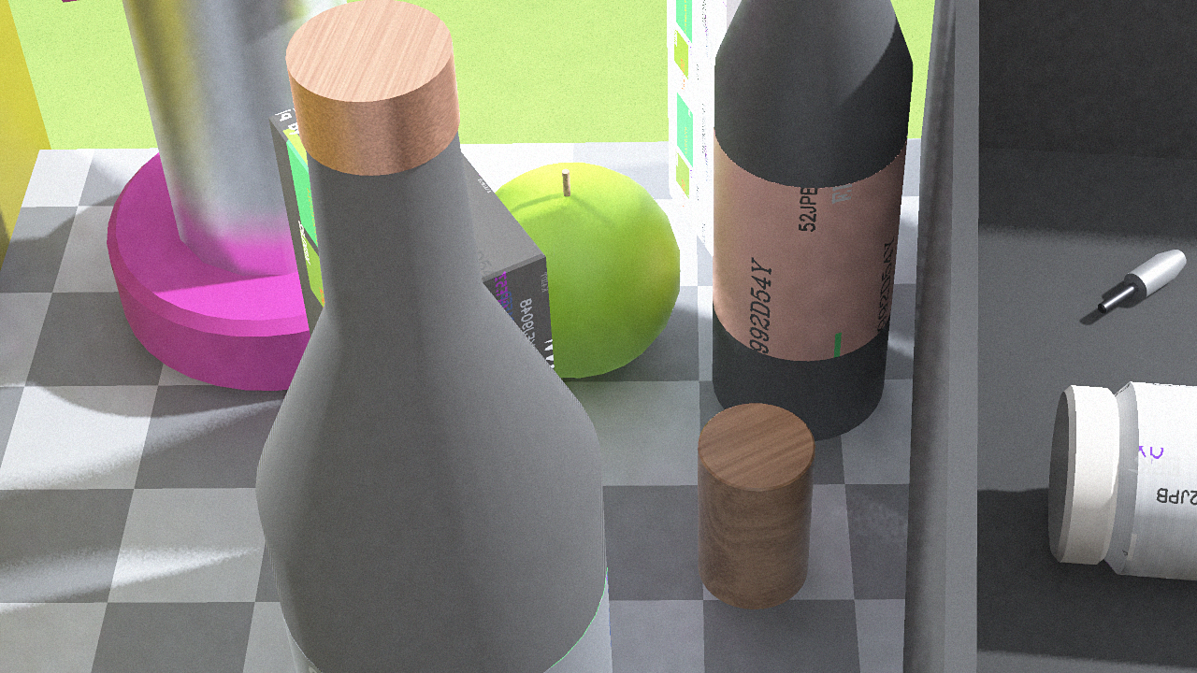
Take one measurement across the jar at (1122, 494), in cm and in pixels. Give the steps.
True size ≈ 5.7 cm
Opposite edges: (1122, 388), (1122, 574)
Apparent size = 574 - 388 = 186 px
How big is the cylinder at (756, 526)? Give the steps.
True size ≈ 6.7 cm
Opposite edges: (756, 403), (756, 608)
Apparent size = 608 - 403 = 205 px
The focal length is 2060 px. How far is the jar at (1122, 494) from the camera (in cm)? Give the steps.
Distance = focal length × true size / apparent size = 2060 × 5.7 / 186 = 63.1 cm
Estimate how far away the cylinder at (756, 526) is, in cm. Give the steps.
Distance = focal length × true size / apparent size = 2060 × 6.7 / 205 = 67.3 cm
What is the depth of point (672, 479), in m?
0.691
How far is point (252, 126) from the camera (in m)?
0.670
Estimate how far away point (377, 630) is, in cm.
43.4
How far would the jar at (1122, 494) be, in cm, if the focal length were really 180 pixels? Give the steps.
Distance = focal length × true size / apparent size = 180 × 5.7 / 186 = 5.5 cm
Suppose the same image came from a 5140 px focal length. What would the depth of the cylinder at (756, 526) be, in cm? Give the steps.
Distance = focal length × true size / apparent size = 5140 × 6.7 / 205 = 168.0 cm
